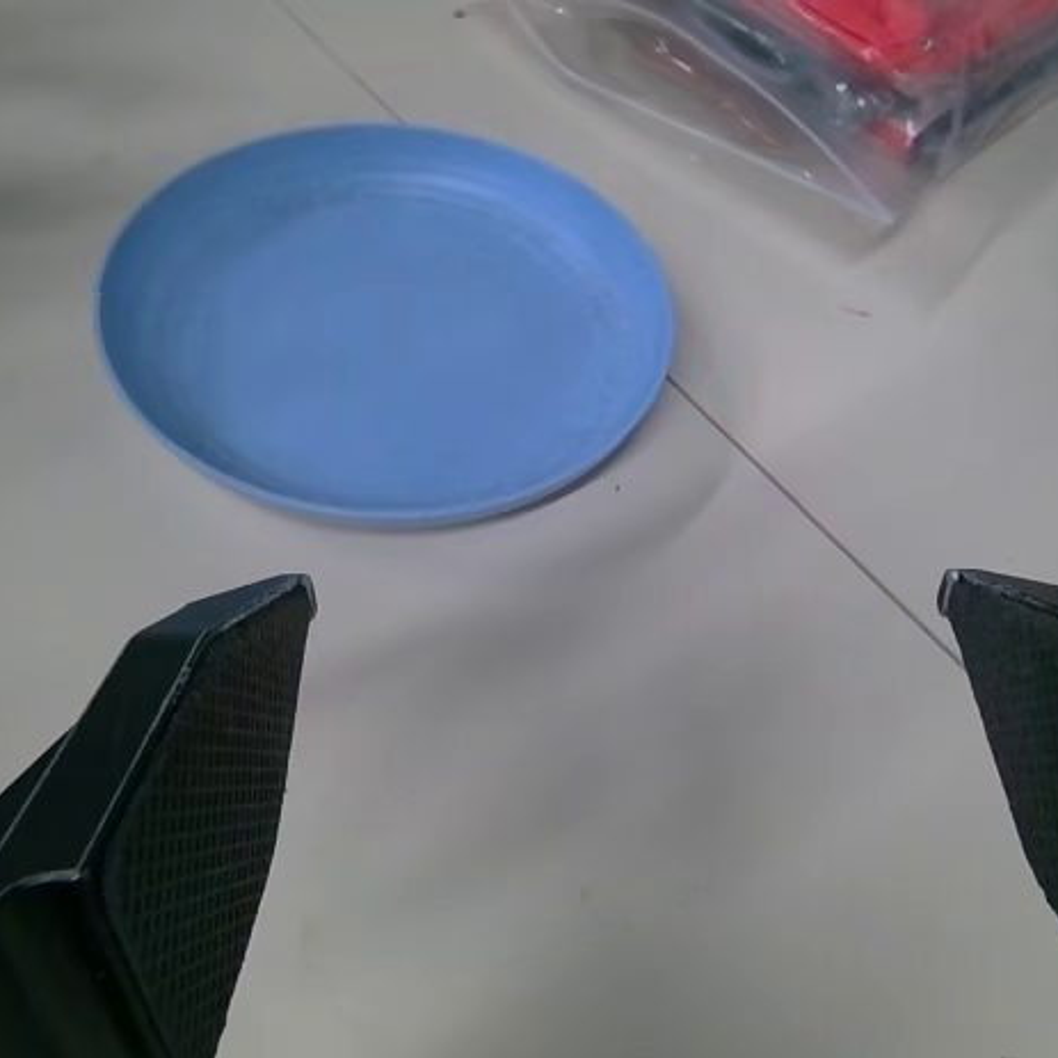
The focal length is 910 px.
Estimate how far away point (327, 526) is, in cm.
28.2
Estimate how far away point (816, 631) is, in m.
0.288
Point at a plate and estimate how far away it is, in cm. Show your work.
Position in the image: (382, 325)
Opposite edges: (97, 325), (672, 325)
Span in the image = 672 − 97 = 575 px
True span ≈ 19.9 cm
Depth = focal length × true span ÷ span in the image = 910 × 19.9 ÷ 575 = 31.5 cm
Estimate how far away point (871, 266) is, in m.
0.404
